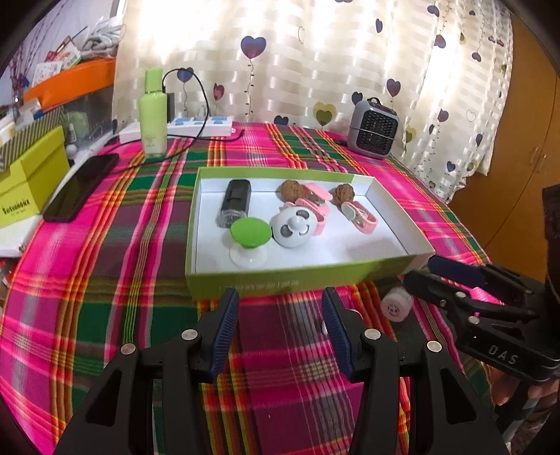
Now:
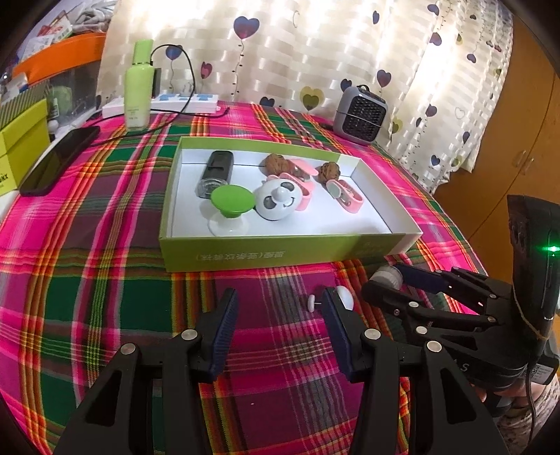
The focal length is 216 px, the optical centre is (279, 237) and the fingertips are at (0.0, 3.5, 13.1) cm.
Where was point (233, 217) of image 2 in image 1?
[252, 248]
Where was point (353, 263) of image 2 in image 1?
[366, 286]
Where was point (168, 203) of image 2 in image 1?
[191, 237]
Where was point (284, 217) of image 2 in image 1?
[300, 244]
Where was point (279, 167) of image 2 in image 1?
[294, 193]
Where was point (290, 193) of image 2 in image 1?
[305, 221]
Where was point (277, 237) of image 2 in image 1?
[293, 266]
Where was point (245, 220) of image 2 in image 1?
[263, 249]
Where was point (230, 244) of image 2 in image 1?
[249, 275]
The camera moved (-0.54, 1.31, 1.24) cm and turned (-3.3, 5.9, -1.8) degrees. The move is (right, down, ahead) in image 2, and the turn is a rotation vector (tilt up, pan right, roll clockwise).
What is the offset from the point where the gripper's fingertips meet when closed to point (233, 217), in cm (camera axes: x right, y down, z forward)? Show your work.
Same point in image 1: (252, 248)
Lens distortion: small
With the camera's turn undone = (252, 248) rotated by (3.3, -5.9, 1.8) degrees = (229, 234)
Disparity in y = 234 - 217 = 17 px
Pixels from centre = 234 - 237 = -3 px
Depth = (focal length × move down - pixels from centre × move ahead) / disparity = (216 × 1.31 - (-3) × 1.24) / 17 = (282.96 - (-3.72)) / 17 = 286.68 / 17 = 16.9 cm
Right of the camera = (x - centre x) × depth / focal length = (233 - 279) × 16.9 / 216 = -3.6 cm
Down from the camera = (y - centre y) × depth / focal length = (217 - 237) × 16.9 / 216 = -1.6 cm
Offset = (right, down, depth) - fingertips = (-3.6, -1.6, 16.9) - (0.0, 3.5, 13.1) = (-3.6, -5.1, 3.8) cm
Between the fingers? no
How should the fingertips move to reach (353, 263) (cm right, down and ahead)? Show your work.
Same point in image 1: (366, 286)
Lens distortion: too large to triangulate
Depth by eye ≈ 18.6 cm
Right of the camera ≈ 6.6 cm
Down from the camera ≈ 2.3 cm
Offset = (right, down, depth) - fingertips = (6.6, 2.3, 18.6) - (0.0, 3.5, 13.1) = (6.6, -1.2, 5.5) cm
Between the fingers? no
